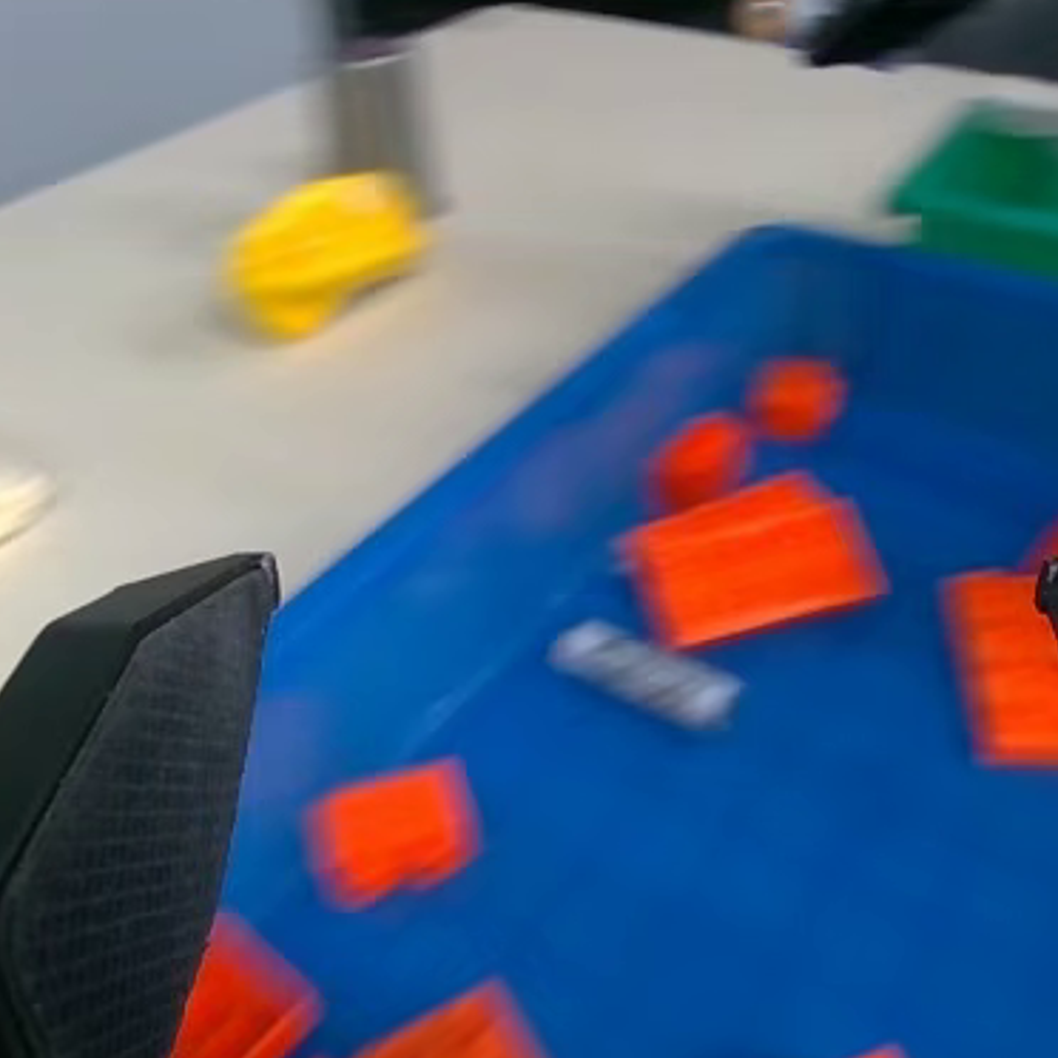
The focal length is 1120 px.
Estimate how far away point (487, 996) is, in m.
0.208
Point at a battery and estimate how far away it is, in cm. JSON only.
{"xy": [666, 686], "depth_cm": 27.8}
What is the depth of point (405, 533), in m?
0.260
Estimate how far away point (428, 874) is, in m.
0.246
